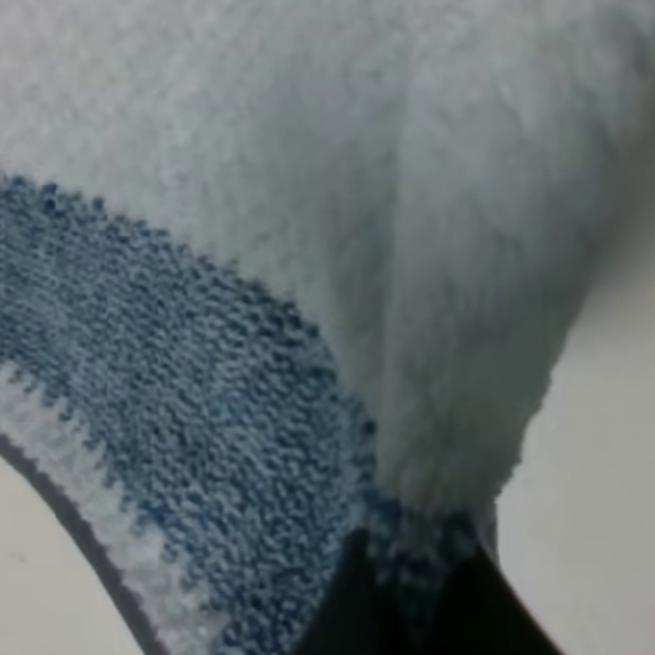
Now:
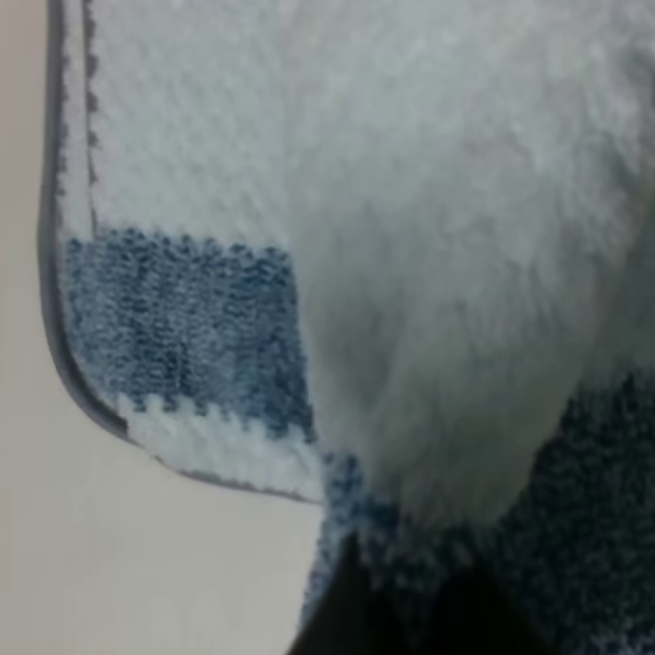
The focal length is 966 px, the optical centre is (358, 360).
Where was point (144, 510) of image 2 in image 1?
out of view
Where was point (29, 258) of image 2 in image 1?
out of view
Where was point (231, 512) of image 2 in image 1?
out of view
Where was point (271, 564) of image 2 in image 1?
out of view
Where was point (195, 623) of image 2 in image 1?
out of view
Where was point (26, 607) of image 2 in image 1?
out of view
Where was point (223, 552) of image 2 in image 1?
out of view
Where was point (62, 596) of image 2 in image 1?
out of view
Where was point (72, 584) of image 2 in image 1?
out of view
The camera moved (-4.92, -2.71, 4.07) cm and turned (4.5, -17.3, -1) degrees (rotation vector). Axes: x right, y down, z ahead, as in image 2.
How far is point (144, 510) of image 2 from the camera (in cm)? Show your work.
In image 1: out of view, so can't triangulate
Depth by eye ≈ 27.7 cm
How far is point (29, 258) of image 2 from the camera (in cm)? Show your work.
In image 1: out of view, so can't triangulate
Depth by eye ≈ 27.5 cm
